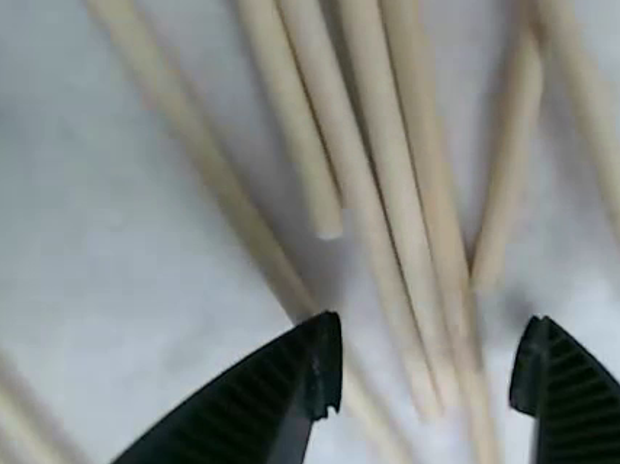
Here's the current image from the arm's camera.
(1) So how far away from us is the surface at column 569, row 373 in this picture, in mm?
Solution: 103 millimetres from the camera.
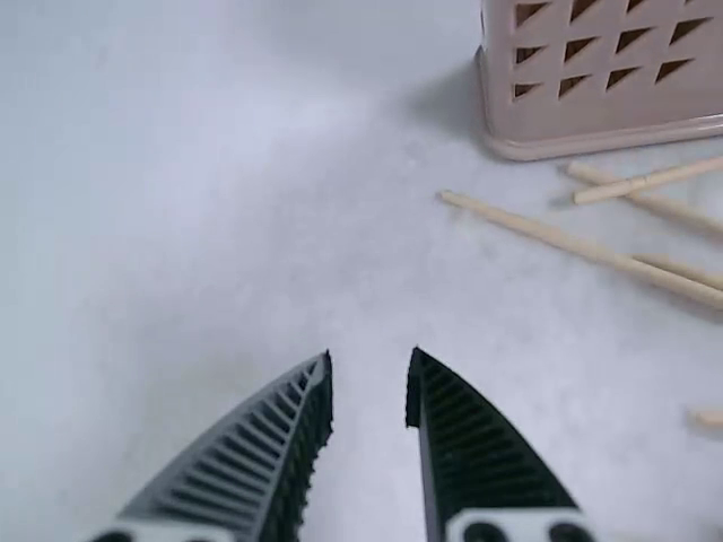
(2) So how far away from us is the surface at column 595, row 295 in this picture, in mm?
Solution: 178 millimetres from the camera.
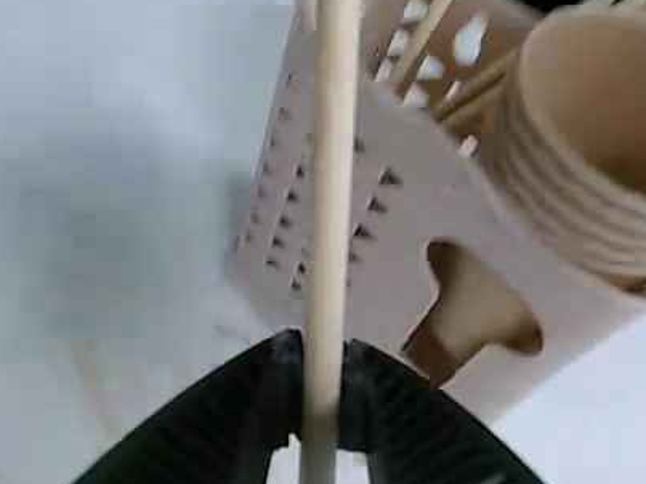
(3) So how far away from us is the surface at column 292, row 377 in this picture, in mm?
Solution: 128 millimetres from the camera.
